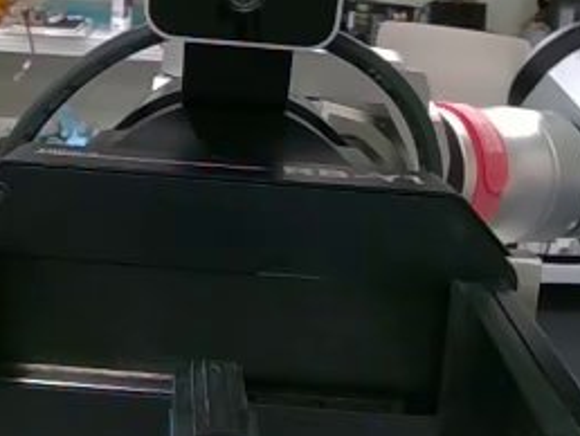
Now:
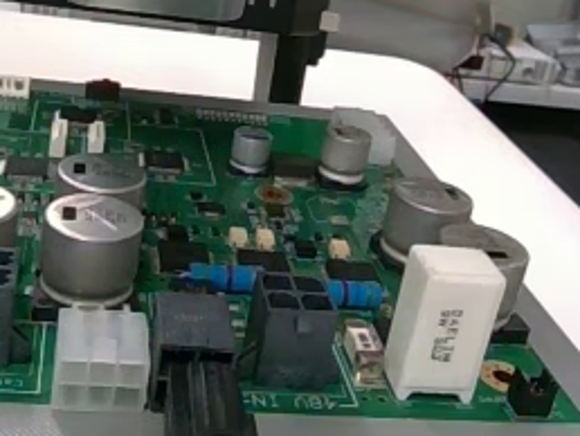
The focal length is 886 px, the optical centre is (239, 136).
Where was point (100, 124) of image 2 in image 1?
out of view
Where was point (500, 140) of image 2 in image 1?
out of view
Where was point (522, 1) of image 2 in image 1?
hidden
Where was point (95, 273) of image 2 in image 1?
out of view
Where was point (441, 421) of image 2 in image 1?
out of view
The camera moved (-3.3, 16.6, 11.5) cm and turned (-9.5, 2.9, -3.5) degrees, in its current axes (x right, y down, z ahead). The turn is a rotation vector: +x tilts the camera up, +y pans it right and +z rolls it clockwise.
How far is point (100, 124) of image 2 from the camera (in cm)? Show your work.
Match in image 1: out of view, so can't triangulate
Depth: about 24.3 cm
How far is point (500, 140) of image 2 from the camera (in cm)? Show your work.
Match in image 1: out of view, so can't triangulate
Depth: about 75.4 cm
